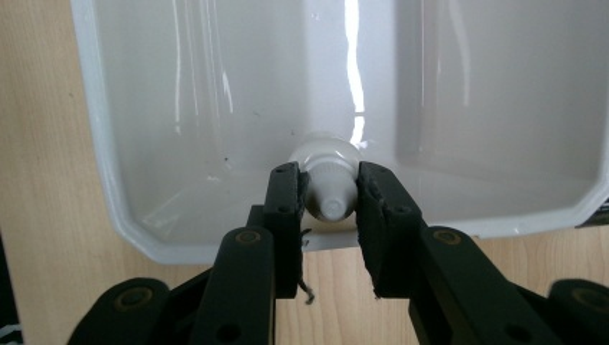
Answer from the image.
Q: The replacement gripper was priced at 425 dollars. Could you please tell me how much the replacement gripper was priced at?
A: 425 dollars
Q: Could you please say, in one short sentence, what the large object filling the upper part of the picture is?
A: It is a shallow white plastic tub.
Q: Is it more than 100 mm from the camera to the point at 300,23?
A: yes
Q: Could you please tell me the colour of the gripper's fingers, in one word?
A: Black
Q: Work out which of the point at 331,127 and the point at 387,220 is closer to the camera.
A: The point at 387,220 sits closer.
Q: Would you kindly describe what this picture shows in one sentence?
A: A robot gripper is holding a small pale object with a ridged end over a white container on a wooden surface.
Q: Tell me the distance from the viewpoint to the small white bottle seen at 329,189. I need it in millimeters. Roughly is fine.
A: The depth is 96 mm.
